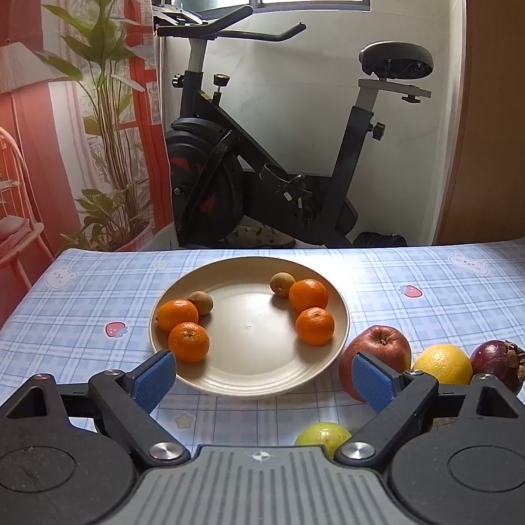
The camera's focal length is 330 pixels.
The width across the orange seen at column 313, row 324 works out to 37 mm.
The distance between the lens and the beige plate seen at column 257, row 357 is 299 mm.
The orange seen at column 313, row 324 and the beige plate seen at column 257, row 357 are 60 mm apart.
